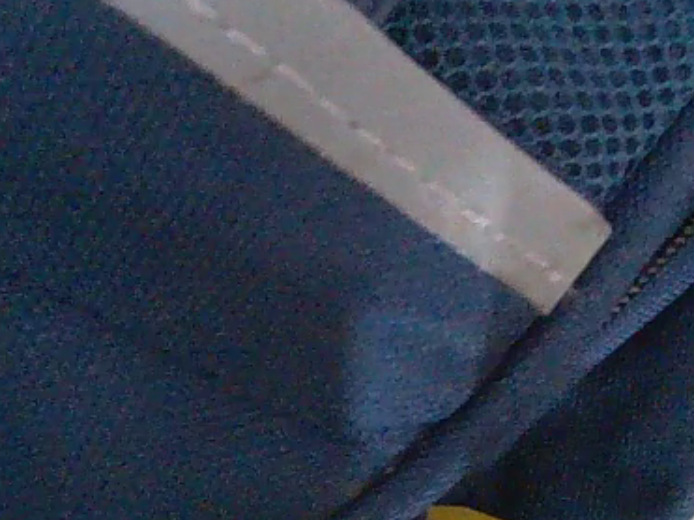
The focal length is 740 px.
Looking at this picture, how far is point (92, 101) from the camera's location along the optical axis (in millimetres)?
56

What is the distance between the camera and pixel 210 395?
2.55 inches

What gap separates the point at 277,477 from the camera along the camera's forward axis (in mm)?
67

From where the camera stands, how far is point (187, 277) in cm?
6.1

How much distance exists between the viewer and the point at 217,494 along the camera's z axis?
66 mm

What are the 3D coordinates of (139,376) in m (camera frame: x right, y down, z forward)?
(-0.018, 0.010, 0.063)

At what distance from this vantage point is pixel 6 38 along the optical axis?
54 millimetres

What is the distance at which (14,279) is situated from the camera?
60 mm

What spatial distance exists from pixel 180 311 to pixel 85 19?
0.079 ft

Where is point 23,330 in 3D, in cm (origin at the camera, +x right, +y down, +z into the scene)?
(-2.6, 0.6, 6.0)

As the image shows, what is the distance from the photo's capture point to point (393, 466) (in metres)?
0.071

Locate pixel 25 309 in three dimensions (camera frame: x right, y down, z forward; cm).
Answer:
(-2.6, 0.4, 6.0)

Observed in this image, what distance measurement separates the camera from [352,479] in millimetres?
69
